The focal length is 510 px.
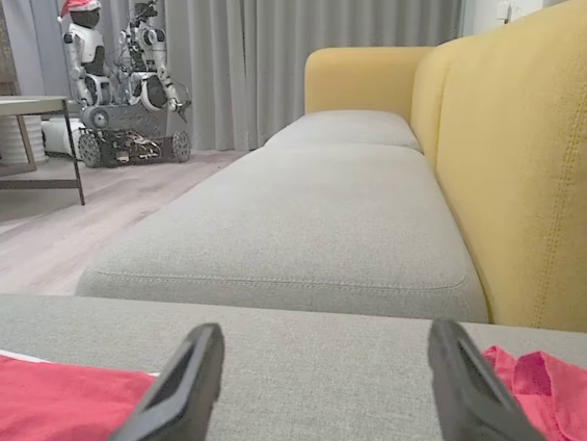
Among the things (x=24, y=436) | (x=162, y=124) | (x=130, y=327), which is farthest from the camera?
(x=162, y=124)

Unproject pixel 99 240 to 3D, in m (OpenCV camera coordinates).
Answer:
(-0.708, 0.078, 1.916)

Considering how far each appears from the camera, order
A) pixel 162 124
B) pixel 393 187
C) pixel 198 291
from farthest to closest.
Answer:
pixel 162 124
pixel 393 187
pixel 198 291

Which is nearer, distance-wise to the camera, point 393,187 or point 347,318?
point 347,318

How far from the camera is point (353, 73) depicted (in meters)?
2.881

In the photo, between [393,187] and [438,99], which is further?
[438,99]

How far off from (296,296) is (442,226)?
313mm

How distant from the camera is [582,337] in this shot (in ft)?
1.385

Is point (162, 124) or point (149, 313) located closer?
point (149, 313)

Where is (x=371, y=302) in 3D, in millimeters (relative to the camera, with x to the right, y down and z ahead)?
(96, 100, 621)

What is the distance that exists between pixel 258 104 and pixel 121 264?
3.316m

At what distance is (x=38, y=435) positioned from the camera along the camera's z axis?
0.225 metres

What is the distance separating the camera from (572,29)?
0.552 m

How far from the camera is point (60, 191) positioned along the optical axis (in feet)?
8.801

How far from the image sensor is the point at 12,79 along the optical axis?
3170mm

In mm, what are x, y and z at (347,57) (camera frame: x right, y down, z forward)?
(294, -861, 2895)

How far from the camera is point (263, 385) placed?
0.332 metres

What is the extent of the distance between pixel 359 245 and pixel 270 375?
0.374 metres

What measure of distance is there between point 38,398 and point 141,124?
11.229ft

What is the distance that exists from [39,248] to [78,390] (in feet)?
5.731

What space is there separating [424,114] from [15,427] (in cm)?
187.0

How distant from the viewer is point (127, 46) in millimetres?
3548

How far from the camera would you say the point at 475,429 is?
7.7 cm
